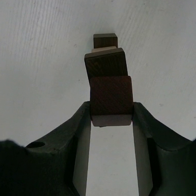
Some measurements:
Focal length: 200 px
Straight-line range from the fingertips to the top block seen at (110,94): 1.1 centimetres.
